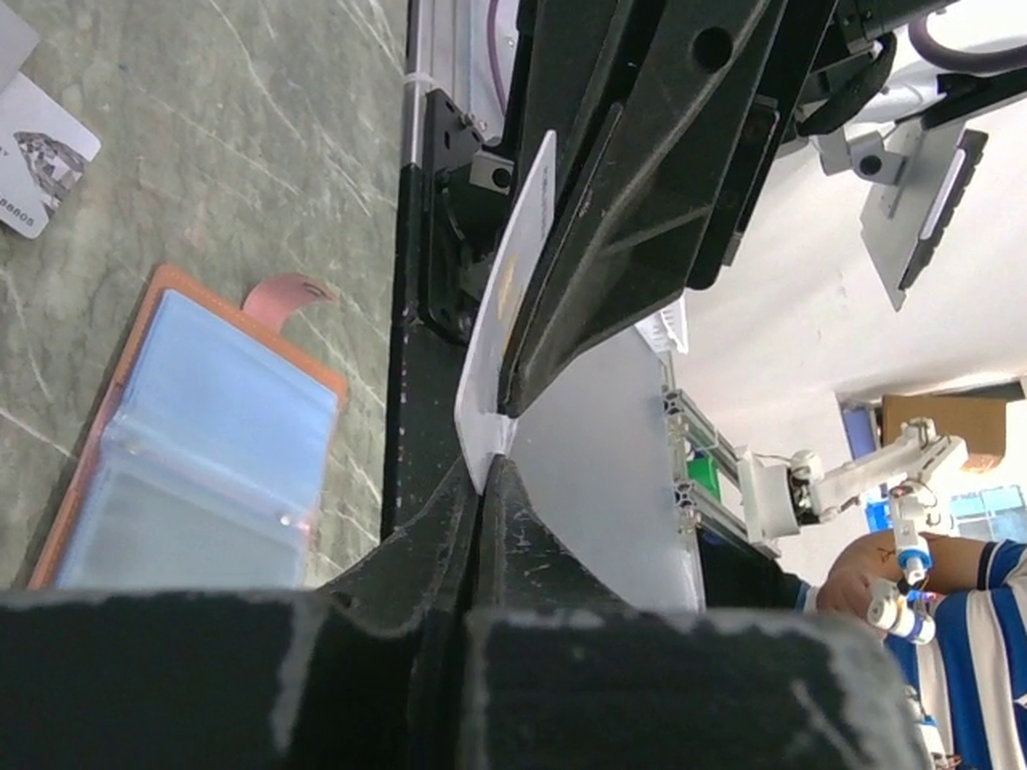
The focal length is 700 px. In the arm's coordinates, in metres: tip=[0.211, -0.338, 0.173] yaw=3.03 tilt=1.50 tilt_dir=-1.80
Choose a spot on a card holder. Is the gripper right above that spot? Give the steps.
Card holder: pixel (185, 514)
Where the gripper would land: (96, 572)
Error right in the image ~ 0.025 m
Error up in the image ~ 0.029 m
Image right, in the arm's axes = (cos(yaw), sin(yaw)) = (cos(3.03), sin(3.03)) = (-0.994, 0.111)
Image up, in the arm's axes = (-sin(yaw), cos(yaw)) = (-0.111, -0.994)
Move = error right * image right + error up * image up = 0.025 * (-0.994, 0.111) + 0.029 * (-0.111, -0.994) = (-0.028, -0.026) m
Goal = tip + move = (0.211, -0.338) + (-0.028, -0.026) = (0.183, -0.364) m
Distance to move = sqrt((-0.028)**2 + (-0.026)**2) = 0.038 m
Lined up (within 0.02 m)? 0.038 >= 0.02, so no
